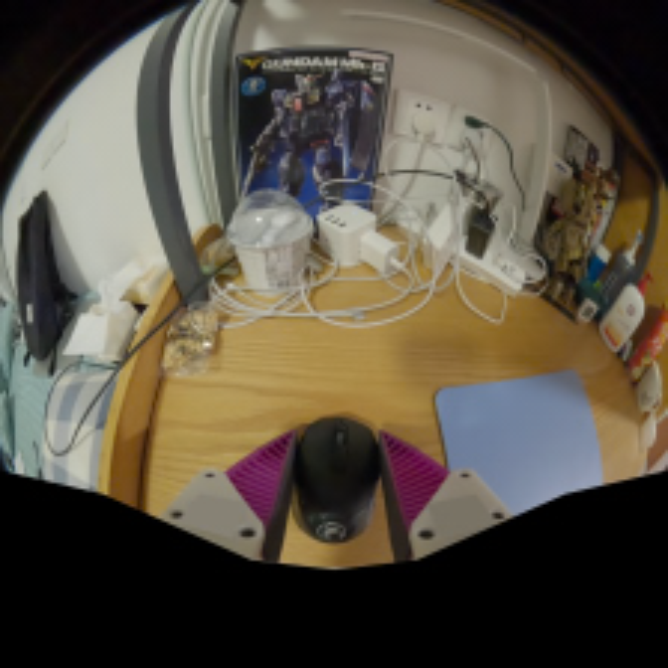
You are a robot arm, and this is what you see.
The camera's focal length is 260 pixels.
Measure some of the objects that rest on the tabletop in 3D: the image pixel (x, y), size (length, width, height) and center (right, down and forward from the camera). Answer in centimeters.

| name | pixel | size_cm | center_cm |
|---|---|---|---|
| clear plastic bag | [192, 338] | [7.8, 5.9, 2.4] | [-14.8, 0.6, 24.4] |

